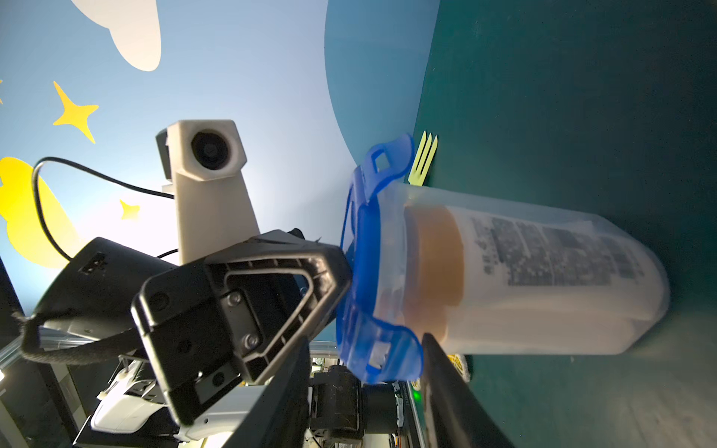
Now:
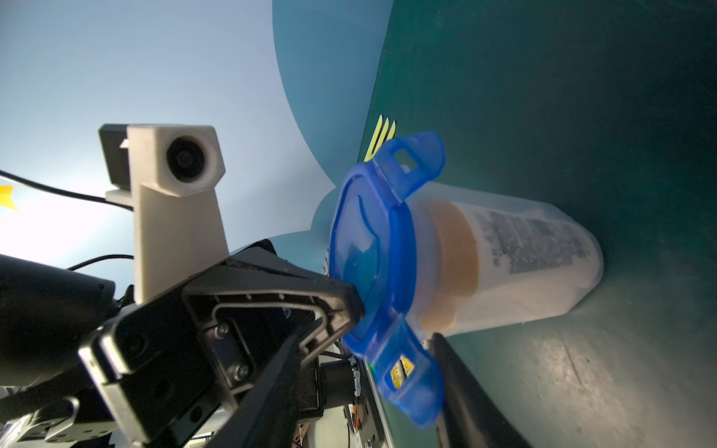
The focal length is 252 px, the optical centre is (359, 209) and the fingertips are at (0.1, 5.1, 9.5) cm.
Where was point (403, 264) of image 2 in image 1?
[366, 262]
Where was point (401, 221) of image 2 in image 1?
[368, 220]
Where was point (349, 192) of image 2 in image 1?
[350, 199]
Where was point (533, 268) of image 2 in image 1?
[544, 282]
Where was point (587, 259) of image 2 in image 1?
[639, 281]
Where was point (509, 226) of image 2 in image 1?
[515, 234]
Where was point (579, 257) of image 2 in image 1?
[623, 277]
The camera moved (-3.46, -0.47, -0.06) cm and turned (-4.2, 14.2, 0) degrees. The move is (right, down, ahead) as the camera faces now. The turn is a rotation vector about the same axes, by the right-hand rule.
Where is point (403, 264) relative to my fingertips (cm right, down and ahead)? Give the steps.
Match in image 1: (366, 262)
Lens distortion: small
With the camera's turn undone = (366, 262) rotated by (4.2, -14.2, 0) degrees = (303, 244)
Parallax in x = 303 - 403 = -100 px
Pixels from centre = 303 - 359 = -56 px
Depth = (focal length * move right - pixels from centre * move ahead) / parallax = (252 * (-3.46) - (-56) * (-0.06)) / (-100) = (-871.92 - 3.36) / (-100) = -875.28 / (-100) = 8.8 cm
Right of the camera = (x - centre x) * depth / focal length = (403 - 359) * 8.8 / 252 = 1.5 cm
Down from the camera = (y - centre y) * depth / focal length = (264 - 209) * 8.8 / 252 = 1.9 cm
Offset = (right, down, depth) - fingertips = (1.5, 1.9, 8.8) - (0.1, 5.1, 9.5) = (1.4, -3.2, -0.7) cm
Would closing now pinch that exact spot? no
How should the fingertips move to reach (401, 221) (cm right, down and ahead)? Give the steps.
Match in image 1: (368, 220)
Lens distortion: small
With the camera's turn undone = (368, 220) rotated by (4.2, -14.2, 0) degrees = (305, 201)
Parallax in x = 305 - 401 = -96 px
Pixels from centre = 305 - 359 = -54 px
Depth = (focal length * move right - pixels from centre * move ahead) / parallax = (252 * (-3.46) - (-54) * (-0.06)) / (-96) = (-871.92 - 3.24) / (-96) = -875.16 / (-96) = 9.1 cm
Right of the camera = (x - centre x) * depth / focal length = (401 - 359) * 9.1 / 252 = 1.5 cm
Down from the camera = (y - centre y) * depth / focal length = (221 - 209) * 9.1 / 252 = 0.4 cm
Offset = (right, down, depth) - fingertips = (1.5, 0.4, 9.1) - (0.1, 5.1, 9.5) = (1.4, -4.7, -0.4) cm
Would closing now pinch that exact spot? no
